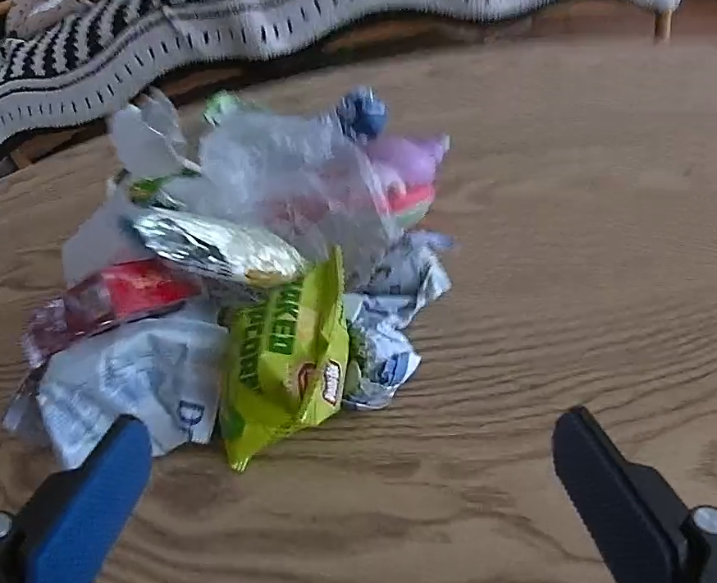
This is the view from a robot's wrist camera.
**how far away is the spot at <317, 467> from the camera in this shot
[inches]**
Estimated at 8.4 in.

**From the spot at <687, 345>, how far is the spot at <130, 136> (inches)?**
About 11.8 in, straight-line.

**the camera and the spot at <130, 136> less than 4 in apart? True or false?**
False.

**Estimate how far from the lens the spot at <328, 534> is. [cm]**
Looks like 19.4 cm.

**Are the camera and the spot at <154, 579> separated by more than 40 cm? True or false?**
False.

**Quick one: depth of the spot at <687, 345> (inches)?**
Maybe 8.1 in.

